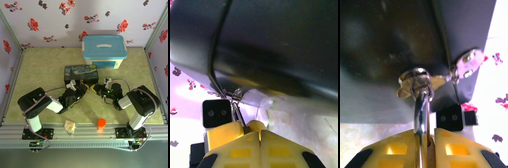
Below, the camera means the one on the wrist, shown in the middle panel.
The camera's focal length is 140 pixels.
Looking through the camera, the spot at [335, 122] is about 0.15 metres away.
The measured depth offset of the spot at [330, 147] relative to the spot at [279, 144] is 0.09 metres.
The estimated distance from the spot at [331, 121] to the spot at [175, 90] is 0.75 metres.
